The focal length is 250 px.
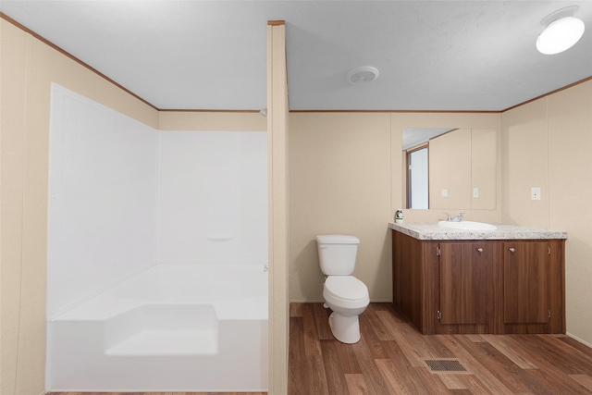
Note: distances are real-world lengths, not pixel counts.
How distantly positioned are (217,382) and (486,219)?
2.99m

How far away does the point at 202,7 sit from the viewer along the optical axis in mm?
1229

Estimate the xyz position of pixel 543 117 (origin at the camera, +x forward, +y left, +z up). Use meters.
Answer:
(2.31, -2.28, 0.73)

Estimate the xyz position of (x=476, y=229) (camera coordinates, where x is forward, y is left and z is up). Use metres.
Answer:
(2.24, -1.61, -0.29)

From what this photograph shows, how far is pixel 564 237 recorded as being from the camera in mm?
2109

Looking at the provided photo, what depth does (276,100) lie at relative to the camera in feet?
4.29

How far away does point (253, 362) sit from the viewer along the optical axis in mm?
1536

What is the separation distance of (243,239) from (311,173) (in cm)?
102

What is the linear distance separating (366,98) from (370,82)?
360 millimetres

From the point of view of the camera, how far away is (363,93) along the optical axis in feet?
7.53

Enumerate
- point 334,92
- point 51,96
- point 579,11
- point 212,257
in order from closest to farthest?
point 579,11 → point 51,96 → point 334,92 → point 212,257

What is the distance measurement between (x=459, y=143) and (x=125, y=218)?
3.47 meters

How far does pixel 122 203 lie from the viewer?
2.20 metres

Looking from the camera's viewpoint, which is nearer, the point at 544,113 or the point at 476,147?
the point at 544,113

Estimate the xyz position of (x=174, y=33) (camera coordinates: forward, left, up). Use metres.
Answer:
(1.42, 0.69, 0.93)

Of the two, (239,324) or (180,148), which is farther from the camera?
(180,148)

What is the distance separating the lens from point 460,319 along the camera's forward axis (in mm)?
2135

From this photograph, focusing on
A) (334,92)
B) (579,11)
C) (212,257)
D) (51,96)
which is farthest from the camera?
(212,257)

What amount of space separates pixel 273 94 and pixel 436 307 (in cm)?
214

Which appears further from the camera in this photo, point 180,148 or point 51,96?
point 180,148

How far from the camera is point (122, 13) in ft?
4.14

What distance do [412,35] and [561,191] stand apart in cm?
197

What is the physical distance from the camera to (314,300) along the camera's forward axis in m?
2.77
